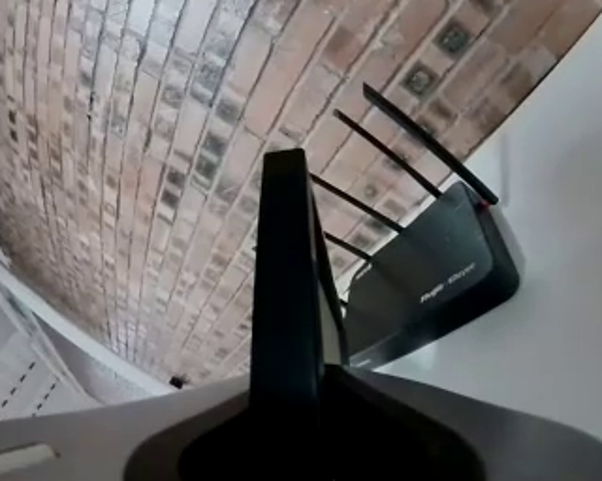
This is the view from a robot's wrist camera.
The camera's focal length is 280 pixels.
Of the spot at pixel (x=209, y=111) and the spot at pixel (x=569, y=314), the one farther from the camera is the spot at pixel (x=209, y=111).
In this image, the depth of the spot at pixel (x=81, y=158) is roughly 67 cm.
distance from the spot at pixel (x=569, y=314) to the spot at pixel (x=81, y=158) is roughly 101 cm
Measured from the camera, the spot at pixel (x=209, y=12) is 39 cm away.
